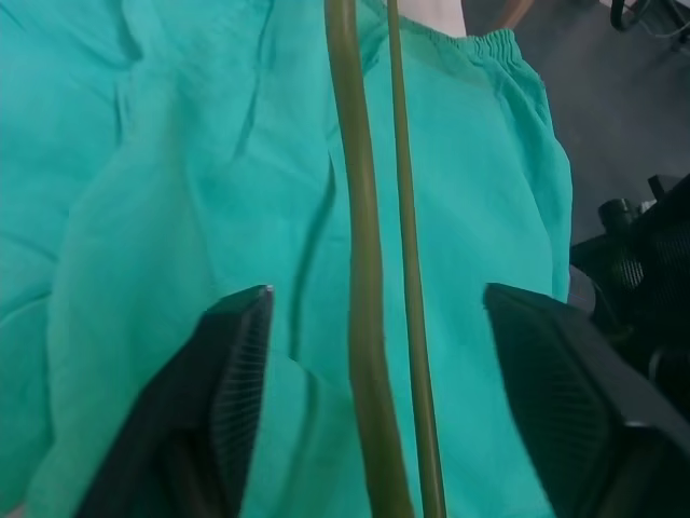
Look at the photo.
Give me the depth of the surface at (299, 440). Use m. Around 0.122 metres
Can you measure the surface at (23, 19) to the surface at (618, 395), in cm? Around 21.1 centimetres
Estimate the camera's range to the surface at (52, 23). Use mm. Around 156 millimetres
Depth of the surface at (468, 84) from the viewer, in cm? Around 24.7 centimetres
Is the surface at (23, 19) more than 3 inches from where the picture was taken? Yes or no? Yes
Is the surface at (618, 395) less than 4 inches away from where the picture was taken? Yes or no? Yes
